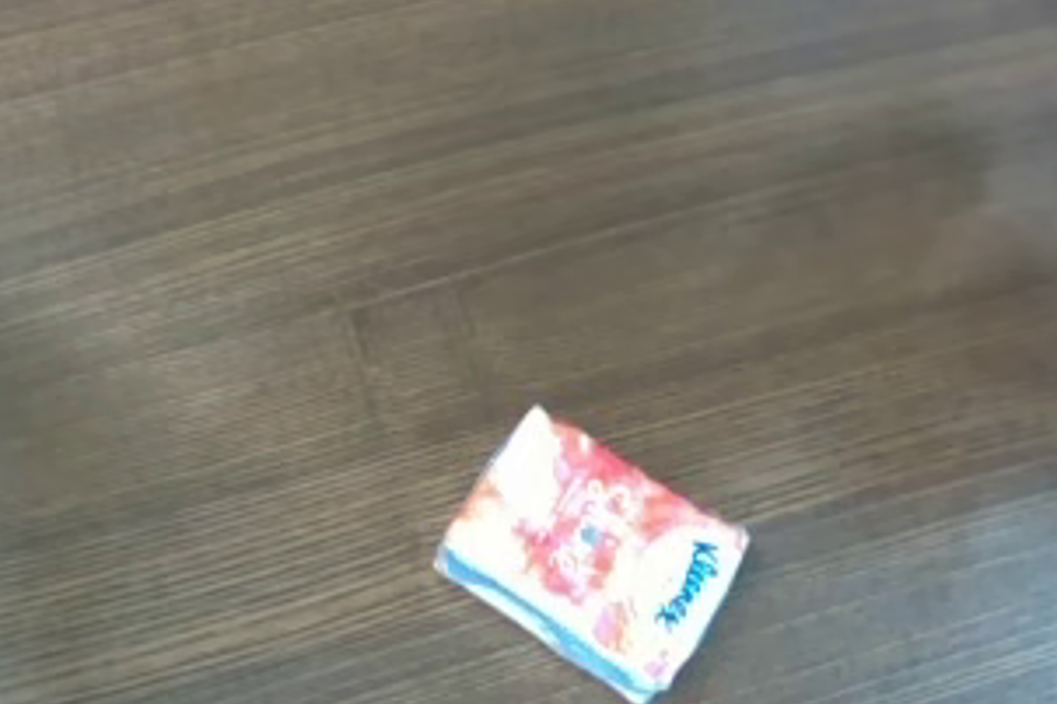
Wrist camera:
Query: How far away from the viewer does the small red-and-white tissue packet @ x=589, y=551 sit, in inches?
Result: Approx. 12.4 in.
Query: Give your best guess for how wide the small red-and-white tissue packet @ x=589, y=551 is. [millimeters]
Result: Approx. 76 mm.
